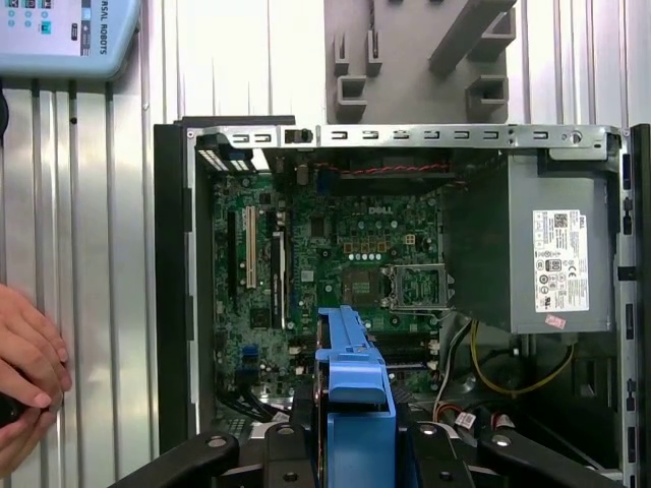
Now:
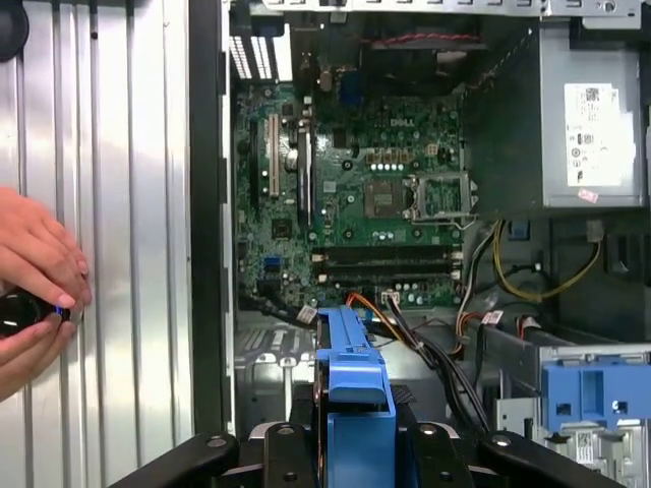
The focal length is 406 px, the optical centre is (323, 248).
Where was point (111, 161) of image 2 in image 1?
[91, 248]
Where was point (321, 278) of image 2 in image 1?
[299, 370]
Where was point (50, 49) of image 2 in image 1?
[29, 137]
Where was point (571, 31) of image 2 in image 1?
[539, 157]
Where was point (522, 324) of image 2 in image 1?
[496, 422]
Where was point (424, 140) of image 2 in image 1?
[402, 229]
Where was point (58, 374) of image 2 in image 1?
[38, 460]
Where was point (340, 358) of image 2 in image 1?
on the gripper
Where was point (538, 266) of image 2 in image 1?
[516, 351]
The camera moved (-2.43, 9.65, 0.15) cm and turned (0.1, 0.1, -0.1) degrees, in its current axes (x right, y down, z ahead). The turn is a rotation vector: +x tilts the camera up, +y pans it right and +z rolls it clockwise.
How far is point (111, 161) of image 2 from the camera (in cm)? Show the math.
Match in image 1: (91, 248)
Lens distortion: small
With the camera's turn undone = (91, 248) rotated by (-0.1, -0.1, 0.1) degrees = (90, 248)
Parallax in y = 248 - 161 = 87 px
Pixels from centre = 248 - 248 = 0 px
Depth = (focal length * move down - pixels from centre * move ahead) / parallax = (406 * 9.65 - 0 * 0.15) / 87 = (3917.9 - 0) / 87 = 3917.9 / 87 = 45.0 cm
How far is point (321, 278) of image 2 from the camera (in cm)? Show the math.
Match in image 1: (299, 370)
Lens distortion: small
With the camera's turn undone = (299, 370) rotated by (-0.1, -0.1, 0.1) degrees = (298, 371)
Parallax in y = 371 - 278 = 93 px
Pixels from centre = 371 - 248 = 123 px
Depth = (focal length * move down - pixels from centre * move ahead) / parallax = (406 * 9.65 - 123 * 0.15) / 93 = (3917.9 - 18.45) / 93 = 3899.45 / 93 = 41.9 cm
